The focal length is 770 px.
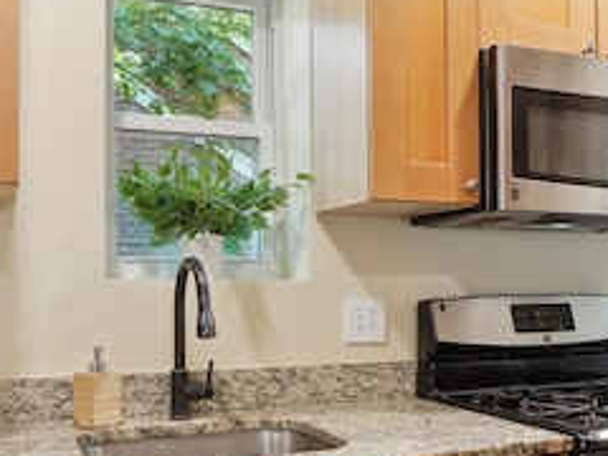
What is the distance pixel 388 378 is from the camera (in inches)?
83.9

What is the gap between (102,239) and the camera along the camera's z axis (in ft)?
6.25

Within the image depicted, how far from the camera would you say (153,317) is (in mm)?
1915

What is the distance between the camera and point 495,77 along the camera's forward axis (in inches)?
75.5

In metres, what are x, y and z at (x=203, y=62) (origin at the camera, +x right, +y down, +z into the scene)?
(-0.29, -0.47, 2.25)

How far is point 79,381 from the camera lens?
5.75 feet

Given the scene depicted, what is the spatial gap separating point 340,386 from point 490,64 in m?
0.91

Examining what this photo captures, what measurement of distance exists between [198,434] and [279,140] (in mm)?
896

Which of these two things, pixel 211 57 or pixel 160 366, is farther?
pixel 211 57

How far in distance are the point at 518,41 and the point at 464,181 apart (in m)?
0.40

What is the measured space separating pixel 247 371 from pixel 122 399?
0.33m

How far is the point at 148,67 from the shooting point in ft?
7.17

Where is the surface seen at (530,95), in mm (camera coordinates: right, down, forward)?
(558, -321, 1942)

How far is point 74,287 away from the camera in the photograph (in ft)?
6.10

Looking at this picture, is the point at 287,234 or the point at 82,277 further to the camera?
the point at 287,234

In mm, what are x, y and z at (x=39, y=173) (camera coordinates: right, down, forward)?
(-639, -126, 1862)

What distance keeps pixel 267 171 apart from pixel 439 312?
622mm

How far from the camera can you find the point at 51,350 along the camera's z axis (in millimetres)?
1823

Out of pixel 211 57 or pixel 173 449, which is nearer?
pixel 173 449

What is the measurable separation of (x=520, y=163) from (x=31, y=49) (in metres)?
1.22

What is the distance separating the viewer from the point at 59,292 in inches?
72.6
